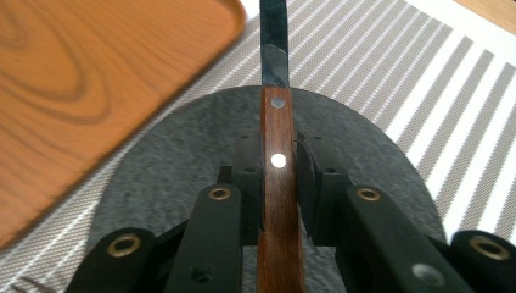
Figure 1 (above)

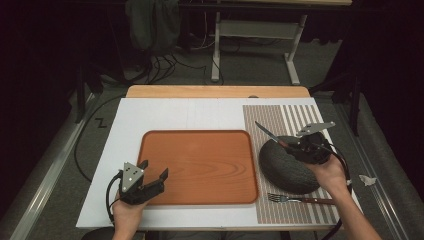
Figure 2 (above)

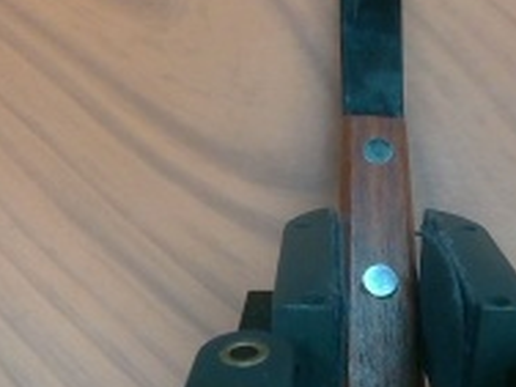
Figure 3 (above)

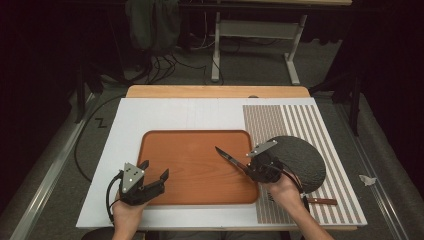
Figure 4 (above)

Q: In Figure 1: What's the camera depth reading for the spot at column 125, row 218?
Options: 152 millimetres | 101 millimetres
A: 152 millimetres
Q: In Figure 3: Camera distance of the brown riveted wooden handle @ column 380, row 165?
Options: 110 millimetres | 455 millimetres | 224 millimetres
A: 110 millimetres
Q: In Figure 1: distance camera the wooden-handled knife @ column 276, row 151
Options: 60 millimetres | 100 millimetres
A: 100 millimetres
